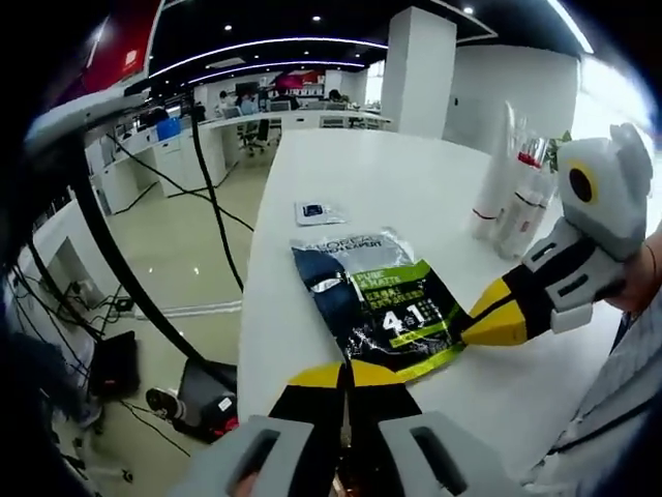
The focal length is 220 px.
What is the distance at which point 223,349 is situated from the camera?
0.816 metres

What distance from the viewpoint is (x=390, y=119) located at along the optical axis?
2.348 m

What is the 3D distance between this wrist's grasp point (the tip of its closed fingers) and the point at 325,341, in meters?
0.020

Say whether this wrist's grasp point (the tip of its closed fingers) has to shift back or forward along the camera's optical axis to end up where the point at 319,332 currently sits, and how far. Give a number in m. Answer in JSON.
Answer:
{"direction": "forward", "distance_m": 0.022}

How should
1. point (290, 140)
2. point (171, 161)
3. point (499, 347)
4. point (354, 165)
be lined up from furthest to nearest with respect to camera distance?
1. point (171, 161)
2. point (290, 140)
3. point (354, 165)
4. point (499, 347)

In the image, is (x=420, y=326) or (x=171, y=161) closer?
(x=420, y=326)

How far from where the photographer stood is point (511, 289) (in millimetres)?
115

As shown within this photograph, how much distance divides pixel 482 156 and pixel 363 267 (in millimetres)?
1120

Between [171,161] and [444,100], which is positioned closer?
[171,161]

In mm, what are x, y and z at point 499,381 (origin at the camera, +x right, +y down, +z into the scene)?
(118, 90, 112)

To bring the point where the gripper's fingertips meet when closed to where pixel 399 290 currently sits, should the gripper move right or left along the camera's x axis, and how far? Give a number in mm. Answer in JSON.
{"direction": "right", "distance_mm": 49}

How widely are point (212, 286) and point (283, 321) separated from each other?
1170 millimetres

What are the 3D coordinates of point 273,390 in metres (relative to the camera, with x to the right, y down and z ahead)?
(-0.041, 0.080, 0.113)

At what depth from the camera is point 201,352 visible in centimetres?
78.4

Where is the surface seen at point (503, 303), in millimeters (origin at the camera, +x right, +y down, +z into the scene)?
(108, 28, 114)

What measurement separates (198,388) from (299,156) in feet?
2.789

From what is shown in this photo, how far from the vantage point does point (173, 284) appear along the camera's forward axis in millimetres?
1064

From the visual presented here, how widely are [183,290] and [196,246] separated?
1.392 feet

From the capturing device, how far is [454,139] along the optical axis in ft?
8.652

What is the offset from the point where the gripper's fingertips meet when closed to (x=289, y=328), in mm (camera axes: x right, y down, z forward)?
(-34, -2, 23)

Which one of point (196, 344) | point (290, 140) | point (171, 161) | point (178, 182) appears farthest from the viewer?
point (178, 182)

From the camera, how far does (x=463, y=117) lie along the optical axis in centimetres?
232.1

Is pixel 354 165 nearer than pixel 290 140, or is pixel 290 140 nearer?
pixel 354 165

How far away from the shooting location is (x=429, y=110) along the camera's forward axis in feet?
6.839

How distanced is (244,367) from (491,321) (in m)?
0.164

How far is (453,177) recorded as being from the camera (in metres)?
0.447

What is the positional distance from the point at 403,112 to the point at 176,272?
277.9 cm
